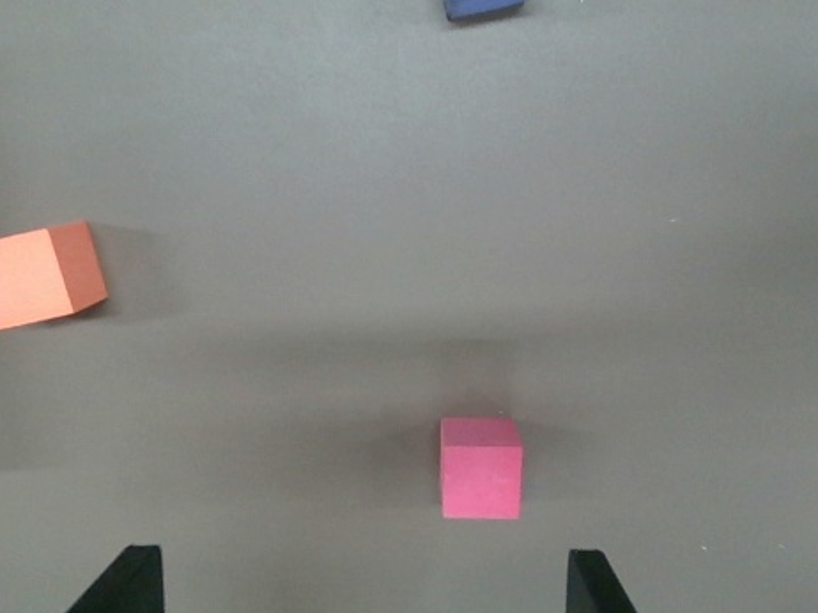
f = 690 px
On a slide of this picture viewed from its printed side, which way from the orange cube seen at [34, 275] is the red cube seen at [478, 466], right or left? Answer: Right.
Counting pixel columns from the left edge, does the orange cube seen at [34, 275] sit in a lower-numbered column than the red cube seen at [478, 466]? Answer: Yes.
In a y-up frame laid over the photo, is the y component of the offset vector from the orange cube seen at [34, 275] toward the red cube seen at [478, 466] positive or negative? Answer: Negative.
